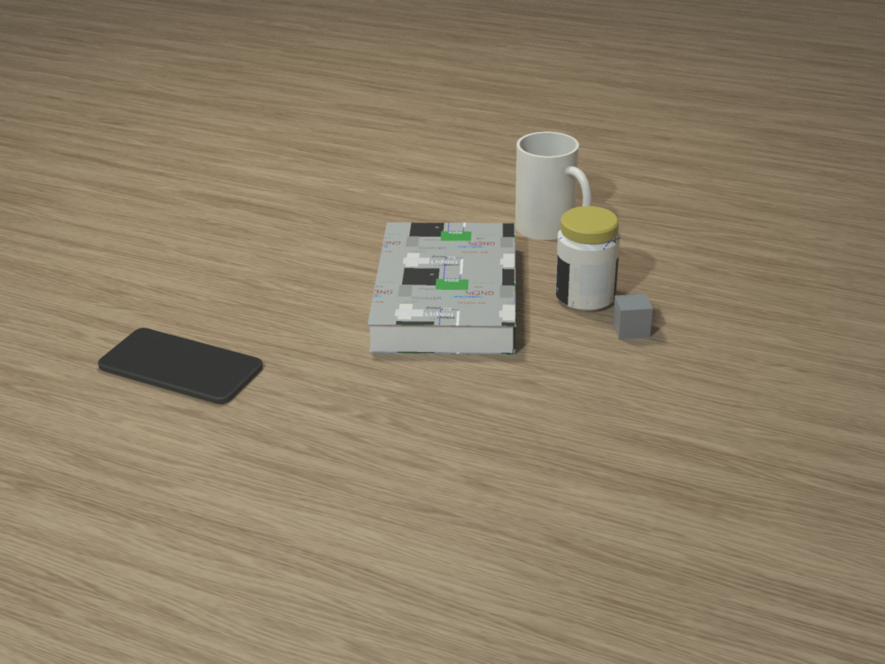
Comparing the surface at <428, 211> with the jar seen at <587, 258>, the object at greater depth is the surface at <428, 211>.
From the lens, the mug seen at <546, 183> is about 1.302 m away.
The phone seen at <181, 365> sits 1.128 m from the camera.
A straight line from the block seen at <632, 316> to the phone seen at <181, 365> would be 0.448 m long.
